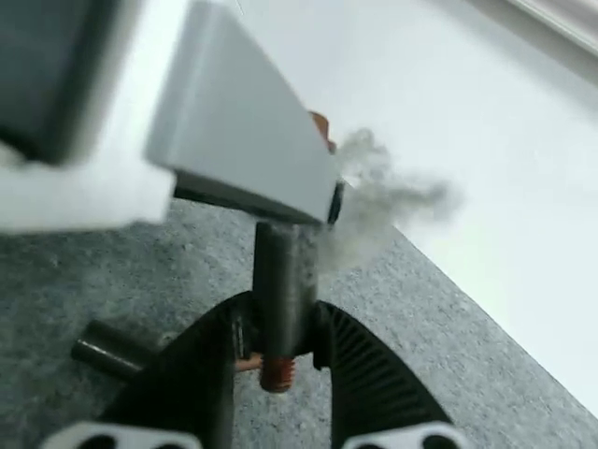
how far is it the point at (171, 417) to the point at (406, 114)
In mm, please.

434 millimeters.

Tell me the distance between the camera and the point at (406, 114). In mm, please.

461 millimeters.

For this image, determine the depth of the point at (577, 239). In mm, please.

387 millimeters.

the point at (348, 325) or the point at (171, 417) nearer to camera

The point at (171, 417).

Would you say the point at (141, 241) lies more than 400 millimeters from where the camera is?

No.

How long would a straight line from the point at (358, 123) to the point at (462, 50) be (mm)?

131 millimeters.

